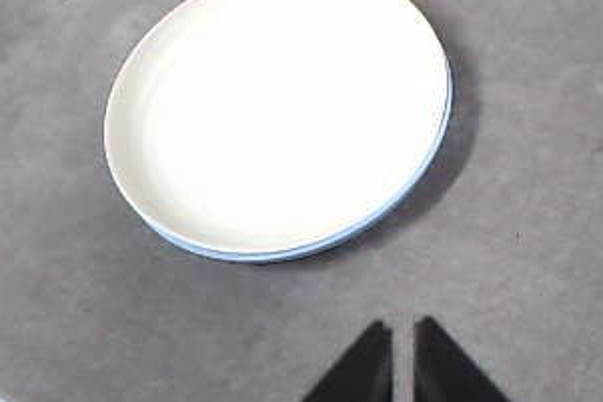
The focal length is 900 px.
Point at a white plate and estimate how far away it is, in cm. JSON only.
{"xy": [273, 107], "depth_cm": 54.6}
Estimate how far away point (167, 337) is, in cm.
48.2
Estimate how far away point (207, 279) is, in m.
0.498
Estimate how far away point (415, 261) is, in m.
0.475
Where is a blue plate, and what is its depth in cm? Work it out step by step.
Pixel: (433, 127)
Opposite edges: (133, 209), (423, 16)
Apparent size = √((423 − 133)² + (209 − 16)²) = 348 px
True size ≈ 20.1 cm
Distance from the camera = focal length × true size / apparent size = 900 × 20.1 / 348 = 52.0 cm
